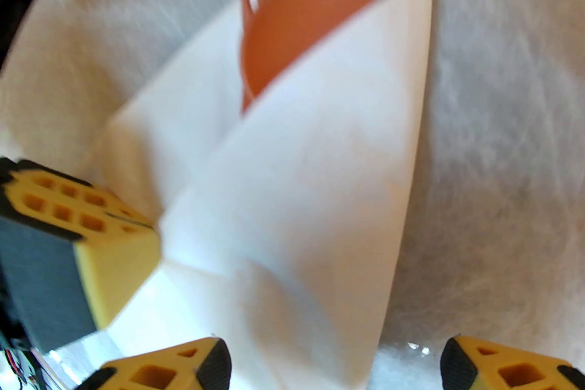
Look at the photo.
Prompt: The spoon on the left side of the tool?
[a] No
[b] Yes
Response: b

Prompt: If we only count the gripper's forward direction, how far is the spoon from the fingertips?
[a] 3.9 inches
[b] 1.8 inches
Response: b

